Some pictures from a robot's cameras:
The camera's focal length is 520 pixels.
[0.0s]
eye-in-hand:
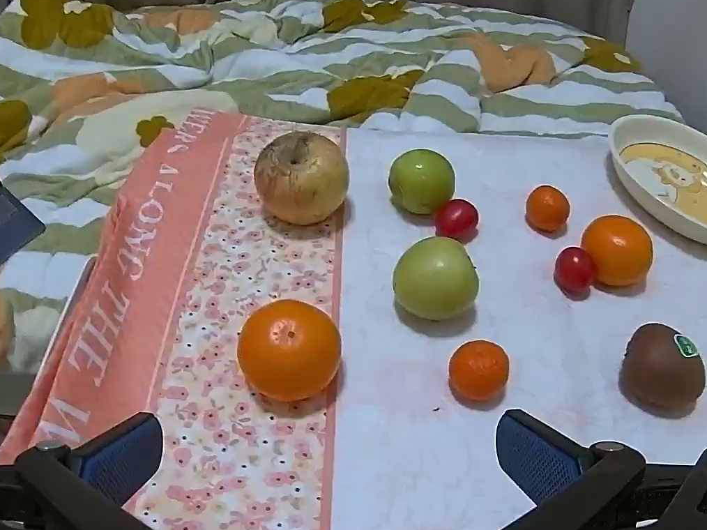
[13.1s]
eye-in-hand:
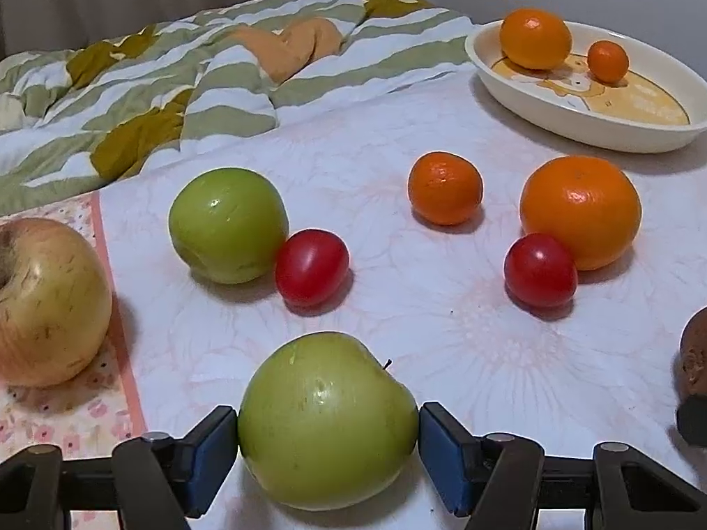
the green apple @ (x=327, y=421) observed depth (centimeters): 13.2
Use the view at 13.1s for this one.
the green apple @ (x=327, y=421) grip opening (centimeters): 5.0
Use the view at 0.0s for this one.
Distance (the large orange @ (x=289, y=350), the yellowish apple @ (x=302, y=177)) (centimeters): 14.2
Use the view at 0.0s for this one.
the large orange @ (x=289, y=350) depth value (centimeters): 28.0
